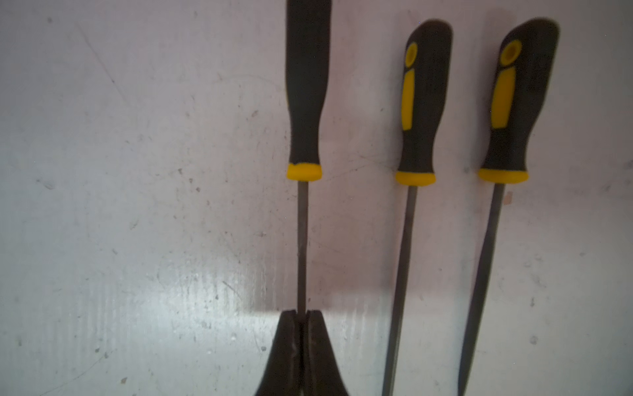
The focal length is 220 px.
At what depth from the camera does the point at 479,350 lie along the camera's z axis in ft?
0.408

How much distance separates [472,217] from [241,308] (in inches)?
5.04

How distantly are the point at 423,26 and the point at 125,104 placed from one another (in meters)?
0.133

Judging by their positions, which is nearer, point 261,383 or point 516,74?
point 261,383

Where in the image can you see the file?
(306,103)

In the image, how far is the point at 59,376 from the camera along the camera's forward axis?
0.116 meters

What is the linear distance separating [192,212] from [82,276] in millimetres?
63

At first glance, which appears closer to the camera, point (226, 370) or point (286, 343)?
point (286, 343)

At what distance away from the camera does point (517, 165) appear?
0.098 meters

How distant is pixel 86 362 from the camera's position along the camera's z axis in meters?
0.116

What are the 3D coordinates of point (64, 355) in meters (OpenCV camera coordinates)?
(-0.126, 0.076, 0.115)

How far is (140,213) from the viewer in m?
0.108

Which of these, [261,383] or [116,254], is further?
[116,254]

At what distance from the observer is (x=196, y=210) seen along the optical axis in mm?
109

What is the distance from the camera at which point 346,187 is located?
0.111m

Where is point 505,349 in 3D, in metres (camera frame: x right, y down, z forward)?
(0.112, 0.080, 0.125)

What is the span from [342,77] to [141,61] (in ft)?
0.299

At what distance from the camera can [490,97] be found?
0.357ft
